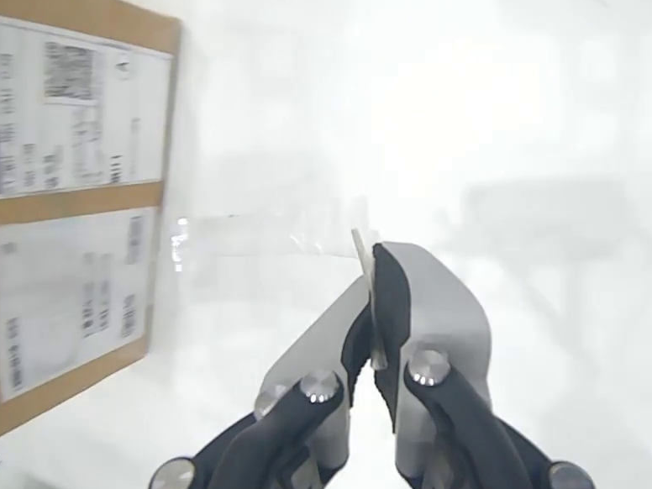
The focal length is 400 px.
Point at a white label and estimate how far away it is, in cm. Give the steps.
Location: (0, 107)
Edge pixels: (29, 23), (29, 193)
Size in the image = 193 - 23 = 170 px
Real size ≈ 7.4 cm
Depth = focal length * real size / size in the image = 400 * 7.4 / 170 = 17.4 cm
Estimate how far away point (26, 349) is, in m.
0.197
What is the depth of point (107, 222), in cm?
22.5
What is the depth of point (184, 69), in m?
0.230
